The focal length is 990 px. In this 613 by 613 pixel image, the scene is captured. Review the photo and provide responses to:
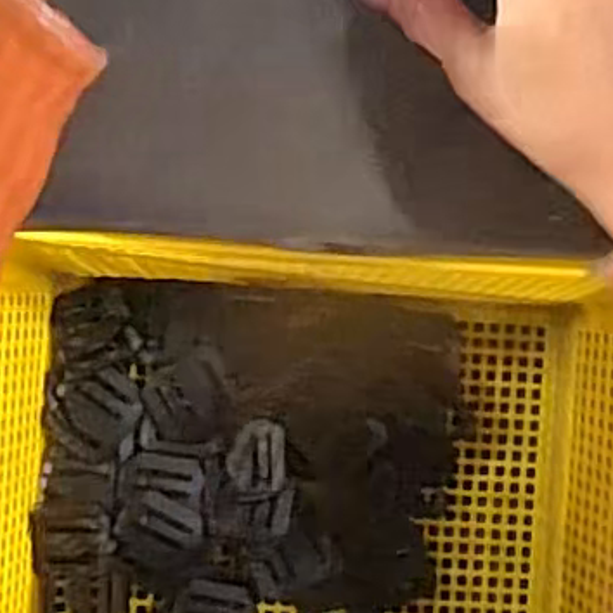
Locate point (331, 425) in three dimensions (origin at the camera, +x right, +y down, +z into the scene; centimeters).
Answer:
(1.2, 5.7, 47.7)

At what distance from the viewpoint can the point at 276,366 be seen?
1.550 feet

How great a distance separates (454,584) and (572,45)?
11.53 inches

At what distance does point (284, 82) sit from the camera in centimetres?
35.4

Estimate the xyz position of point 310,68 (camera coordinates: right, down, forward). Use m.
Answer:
(0.002, -0.085, 0.352)

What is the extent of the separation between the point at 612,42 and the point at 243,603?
31.8 cm

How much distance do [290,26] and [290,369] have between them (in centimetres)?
17.9

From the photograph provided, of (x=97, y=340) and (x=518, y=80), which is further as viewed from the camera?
(x=97, y=340)

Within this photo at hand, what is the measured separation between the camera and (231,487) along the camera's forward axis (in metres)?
0.475

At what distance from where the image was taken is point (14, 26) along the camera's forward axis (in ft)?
0.960

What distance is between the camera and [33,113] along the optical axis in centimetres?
30.9

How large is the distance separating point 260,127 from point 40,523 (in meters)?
0.229

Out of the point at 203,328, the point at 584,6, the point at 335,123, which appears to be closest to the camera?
the point at 584,6

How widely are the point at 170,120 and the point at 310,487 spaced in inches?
8.03

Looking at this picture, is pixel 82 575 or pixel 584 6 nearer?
pixel 584 6

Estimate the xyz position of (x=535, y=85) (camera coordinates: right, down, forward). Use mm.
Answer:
(71, -68, 303)

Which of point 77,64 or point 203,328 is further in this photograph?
point 203,328

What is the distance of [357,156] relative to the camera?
1.175 feet

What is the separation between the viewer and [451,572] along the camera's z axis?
49.3cm

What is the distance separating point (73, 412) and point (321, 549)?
0.135m

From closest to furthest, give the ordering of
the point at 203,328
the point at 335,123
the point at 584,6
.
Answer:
the point at 584,6
the point at 335,123
the point at 203,328

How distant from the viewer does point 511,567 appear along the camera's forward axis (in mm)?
495

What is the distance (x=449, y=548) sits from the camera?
0.492 meters
